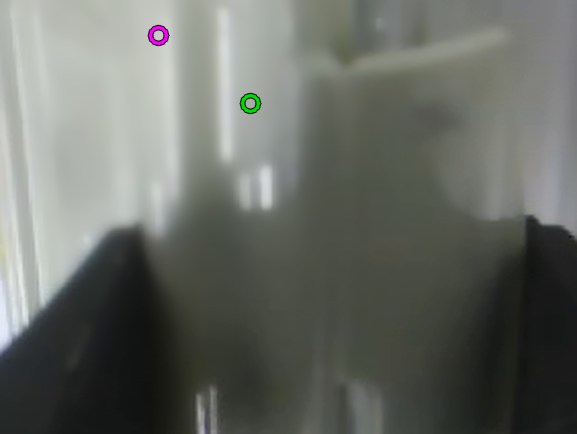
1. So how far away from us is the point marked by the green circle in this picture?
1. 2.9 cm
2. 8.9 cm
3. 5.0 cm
2
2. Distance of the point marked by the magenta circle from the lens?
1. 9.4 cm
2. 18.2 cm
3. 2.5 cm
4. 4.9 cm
1
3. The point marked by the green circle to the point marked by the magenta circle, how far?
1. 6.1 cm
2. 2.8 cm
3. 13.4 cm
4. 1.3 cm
4
